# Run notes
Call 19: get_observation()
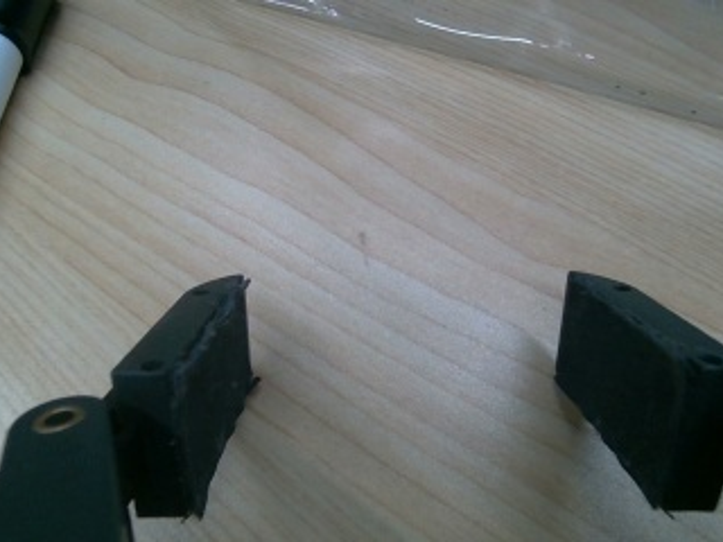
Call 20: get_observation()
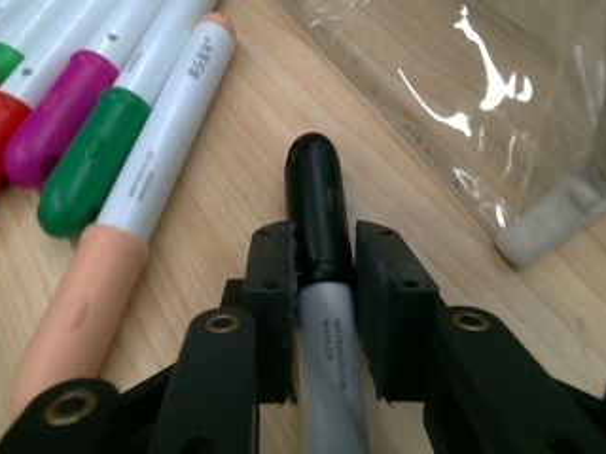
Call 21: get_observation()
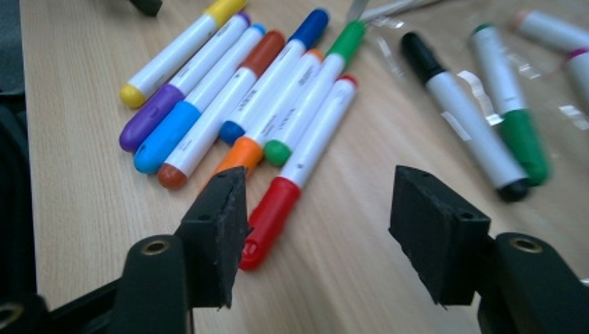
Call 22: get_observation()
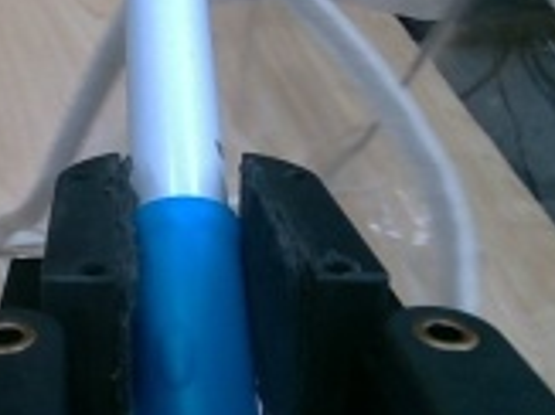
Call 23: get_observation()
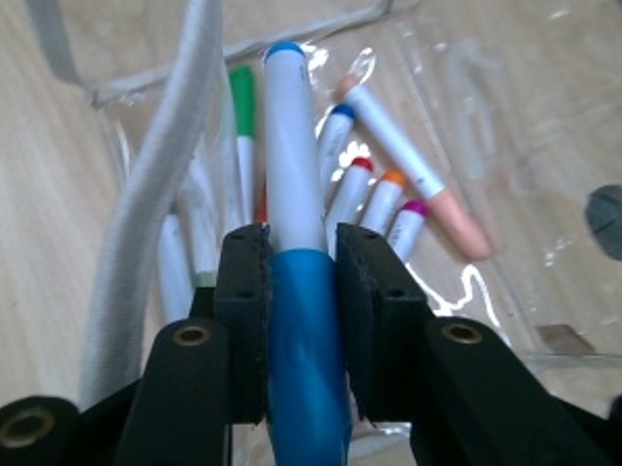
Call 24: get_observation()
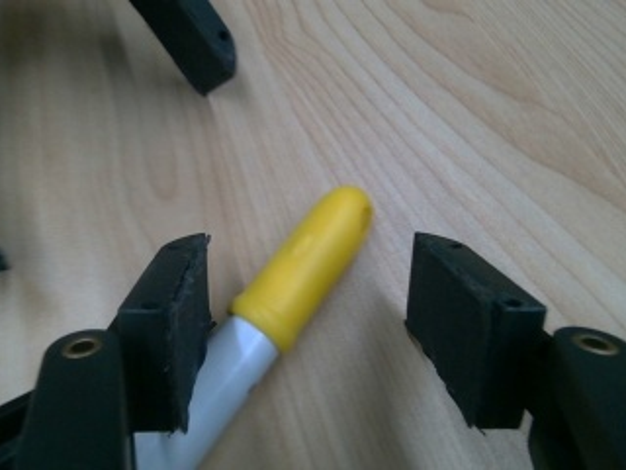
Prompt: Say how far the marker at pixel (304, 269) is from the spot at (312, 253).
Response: 4 millimetres

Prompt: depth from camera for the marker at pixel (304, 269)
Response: 98 millimetres

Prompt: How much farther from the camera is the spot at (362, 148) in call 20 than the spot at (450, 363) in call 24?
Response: 53 millimetres

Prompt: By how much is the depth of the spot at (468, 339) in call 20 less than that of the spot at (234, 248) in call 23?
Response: 30 millimetres

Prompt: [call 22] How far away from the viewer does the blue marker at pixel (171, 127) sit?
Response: 117 millimetres

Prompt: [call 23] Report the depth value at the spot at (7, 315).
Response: 227 millimetres

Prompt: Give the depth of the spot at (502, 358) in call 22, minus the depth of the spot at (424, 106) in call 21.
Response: -128 millimetres

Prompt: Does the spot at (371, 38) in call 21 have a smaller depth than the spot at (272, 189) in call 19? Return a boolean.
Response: false

